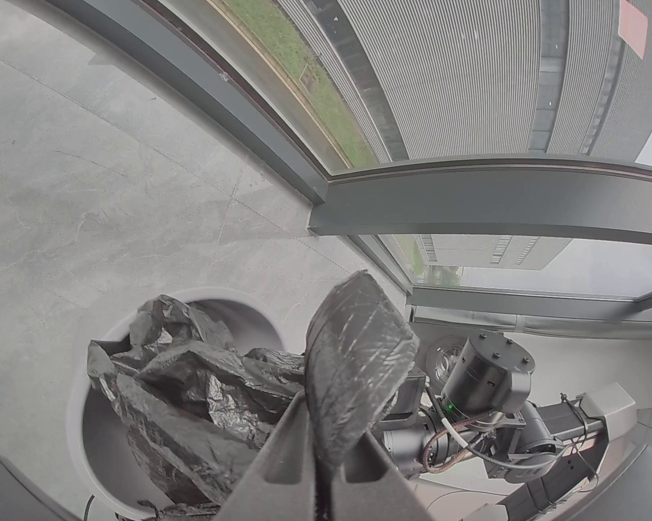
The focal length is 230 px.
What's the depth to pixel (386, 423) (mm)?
Roughly 146 mm
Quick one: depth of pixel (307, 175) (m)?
Roughly 0.563 m
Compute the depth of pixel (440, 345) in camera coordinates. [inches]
Roughly 68.7 in
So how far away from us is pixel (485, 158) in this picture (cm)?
Roughly 46.6 cm
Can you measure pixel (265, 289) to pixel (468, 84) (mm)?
Roughly 578 mm
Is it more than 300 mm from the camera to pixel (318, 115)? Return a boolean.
True
